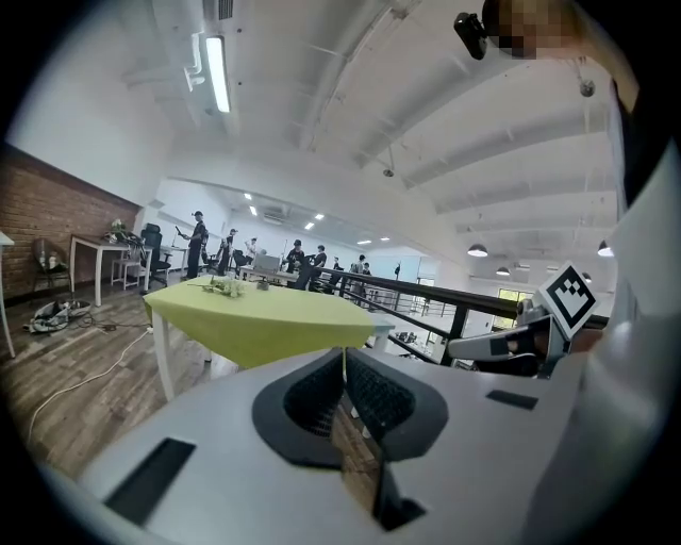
[request] Compute the depth of the spot at (392, 264) in camera coordinates.
[reply] Depth: 5.7 m.
[request] Compute the depth of the spot at (271, 233) in camera coordinates.
[reply] Depth: 6.1 m.
[request] Compute the depth of the spot at (461, 198) in camera coordinates.
[reply] Depth: 3.6 m.
[request] Compute the depth of the spot at (204, 188) in camera coordinates.
[reply] Depth: 3.8 m.
